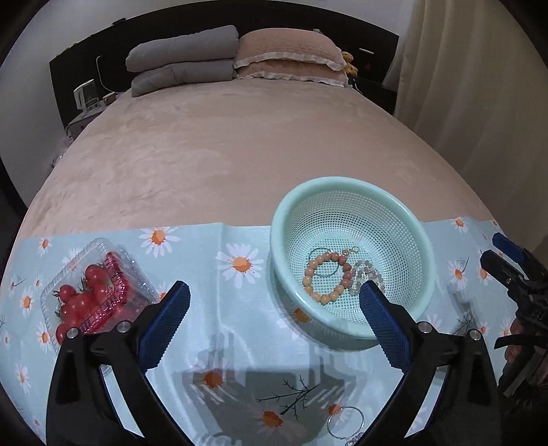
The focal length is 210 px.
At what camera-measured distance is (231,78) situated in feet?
3.10

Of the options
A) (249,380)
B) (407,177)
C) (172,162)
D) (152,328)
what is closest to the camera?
(152,328)

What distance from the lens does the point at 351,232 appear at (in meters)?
0.31

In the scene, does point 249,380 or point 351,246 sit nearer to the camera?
point 249,380

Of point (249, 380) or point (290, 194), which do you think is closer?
point (249, 380)

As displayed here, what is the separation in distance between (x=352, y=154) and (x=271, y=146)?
0.20 m

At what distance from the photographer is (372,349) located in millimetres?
205

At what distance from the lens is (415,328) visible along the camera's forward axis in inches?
2.50

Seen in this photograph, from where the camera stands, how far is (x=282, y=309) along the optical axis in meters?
0.23

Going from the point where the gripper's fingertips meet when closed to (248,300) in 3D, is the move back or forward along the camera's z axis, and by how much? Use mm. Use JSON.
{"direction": "forward", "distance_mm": 103}

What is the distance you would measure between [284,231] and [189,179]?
236mm

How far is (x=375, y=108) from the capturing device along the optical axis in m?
0.82

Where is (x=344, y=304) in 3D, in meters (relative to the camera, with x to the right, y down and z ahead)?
(0.090, 0.102, 0.242)

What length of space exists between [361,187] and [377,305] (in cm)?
22.1

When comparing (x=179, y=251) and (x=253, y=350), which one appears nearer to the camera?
(x=253, y=350)

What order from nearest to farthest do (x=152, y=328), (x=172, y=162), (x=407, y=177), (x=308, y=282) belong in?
(x=152, y=328), (x=308, y=282), (x=172, y=162), (x=407, y=177)

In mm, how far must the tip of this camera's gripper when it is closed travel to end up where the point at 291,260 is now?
146

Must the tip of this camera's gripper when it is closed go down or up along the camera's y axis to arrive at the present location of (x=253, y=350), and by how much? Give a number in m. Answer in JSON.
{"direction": "down", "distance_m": 0.103}

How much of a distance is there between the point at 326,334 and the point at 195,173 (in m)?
0.34

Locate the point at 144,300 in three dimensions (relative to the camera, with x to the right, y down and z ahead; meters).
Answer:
(-0.148, 0.088, 0.197)

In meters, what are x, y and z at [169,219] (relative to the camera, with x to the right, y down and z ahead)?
(-0.159, -0.006, 0.297)

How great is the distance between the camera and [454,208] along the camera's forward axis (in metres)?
0.39

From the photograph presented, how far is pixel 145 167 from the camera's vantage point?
38.7 cm

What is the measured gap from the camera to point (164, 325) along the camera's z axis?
78 millimetres

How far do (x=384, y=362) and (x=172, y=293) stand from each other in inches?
9.98

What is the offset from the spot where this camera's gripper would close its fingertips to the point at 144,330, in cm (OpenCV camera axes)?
(-5.1, 0.8, -6.6)

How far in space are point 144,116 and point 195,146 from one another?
39.4 centimetres
